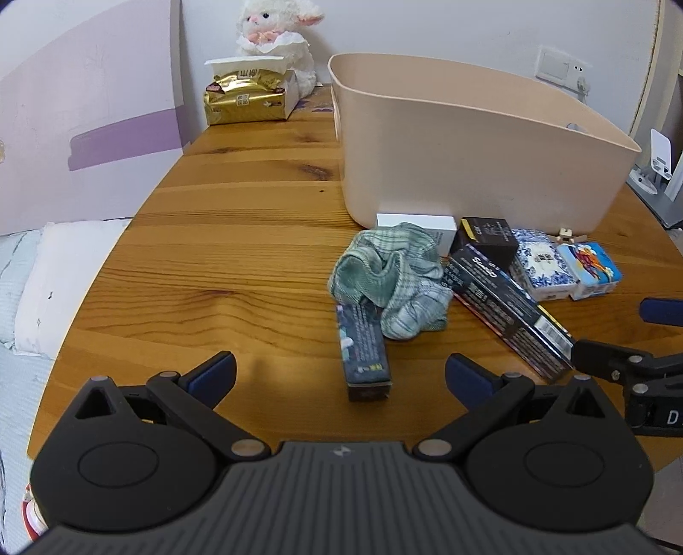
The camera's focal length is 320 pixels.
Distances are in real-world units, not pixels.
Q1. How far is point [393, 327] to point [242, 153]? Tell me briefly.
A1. Approximately 12.1 inches.

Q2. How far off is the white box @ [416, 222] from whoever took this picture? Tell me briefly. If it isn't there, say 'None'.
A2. Roughly 9.0 inches.

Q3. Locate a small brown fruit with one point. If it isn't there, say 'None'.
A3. None

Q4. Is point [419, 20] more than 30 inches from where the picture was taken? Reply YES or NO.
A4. NO.

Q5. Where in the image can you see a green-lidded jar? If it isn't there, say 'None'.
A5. None

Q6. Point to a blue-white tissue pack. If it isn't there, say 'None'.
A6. [542, 265]

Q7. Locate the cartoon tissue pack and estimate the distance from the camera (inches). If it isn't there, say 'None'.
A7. [591, 271], 8.2 inches

